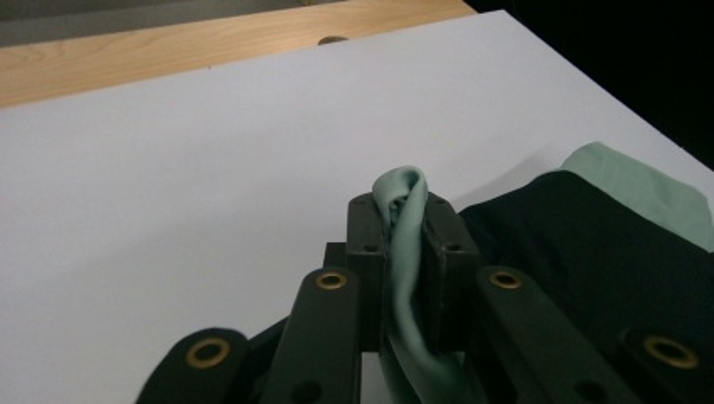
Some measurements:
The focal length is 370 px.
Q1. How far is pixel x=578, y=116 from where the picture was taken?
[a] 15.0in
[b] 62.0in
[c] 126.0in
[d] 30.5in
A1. a

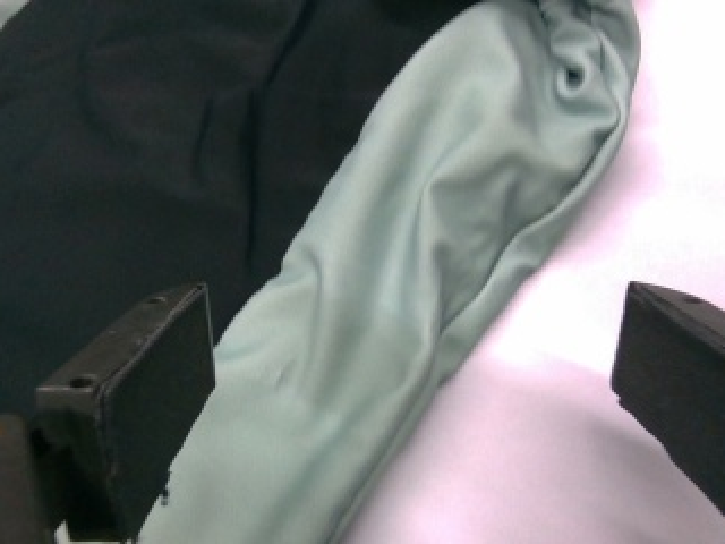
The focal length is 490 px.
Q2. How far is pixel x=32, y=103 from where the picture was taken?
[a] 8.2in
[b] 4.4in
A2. a

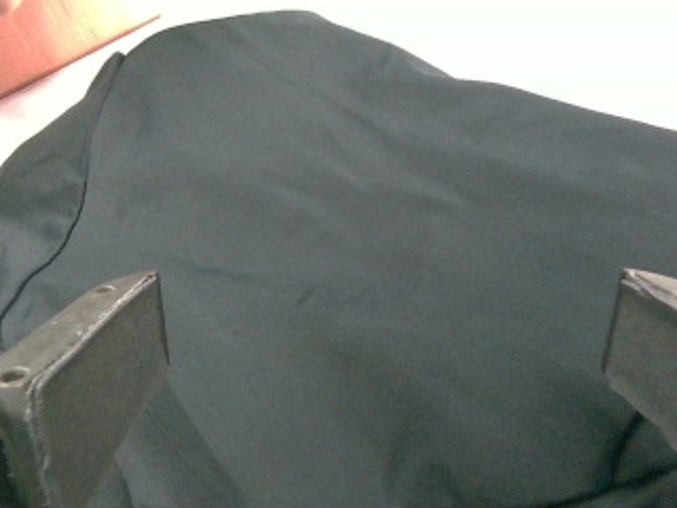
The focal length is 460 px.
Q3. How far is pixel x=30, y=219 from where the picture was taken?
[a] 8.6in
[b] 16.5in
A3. a

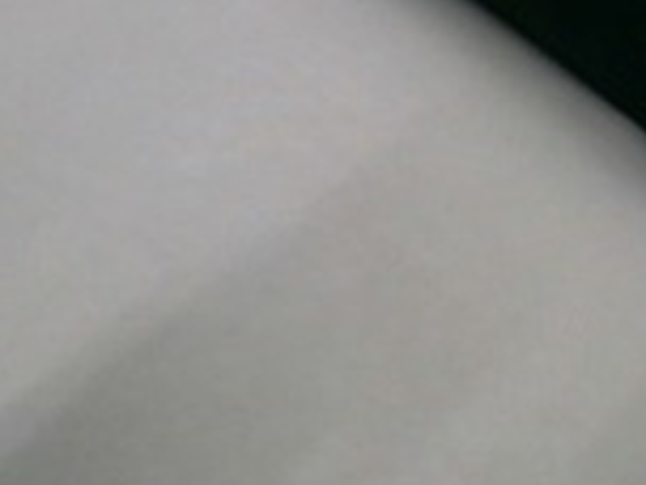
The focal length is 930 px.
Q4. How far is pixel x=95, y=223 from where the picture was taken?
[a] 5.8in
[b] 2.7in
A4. a

